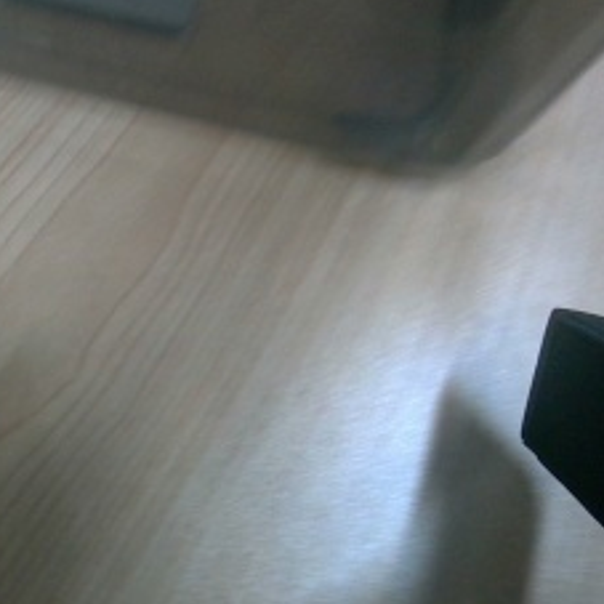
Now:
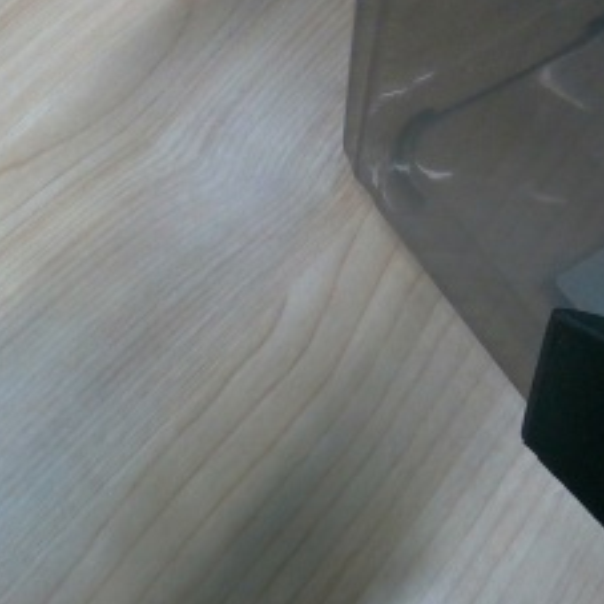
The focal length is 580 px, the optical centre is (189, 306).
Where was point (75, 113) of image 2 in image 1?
out of view
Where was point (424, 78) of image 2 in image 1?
out of view
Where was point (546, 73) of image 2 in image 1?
out of view
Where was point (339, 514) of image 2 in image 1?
out of view
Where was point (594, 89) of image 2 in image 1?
out of view
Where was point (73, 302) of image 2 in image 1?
out of view
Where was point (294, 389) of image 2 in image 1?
out of view
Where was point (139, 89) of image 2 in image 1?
out of view
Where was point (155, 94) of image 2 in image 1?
out of view
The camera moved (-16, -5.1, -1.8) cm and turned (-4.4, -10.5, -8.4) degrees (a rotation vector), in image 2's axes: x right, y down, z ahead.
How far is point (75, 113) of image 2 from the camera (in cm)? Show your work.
Same point in image 1: out of view, so can't triangulate
Estimated depth: about 18.3 cm
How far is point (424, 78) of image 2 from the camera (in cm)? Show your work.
Same point in image 1: out of view, so can't triangulate
Estimated depth: about 17.7 cm
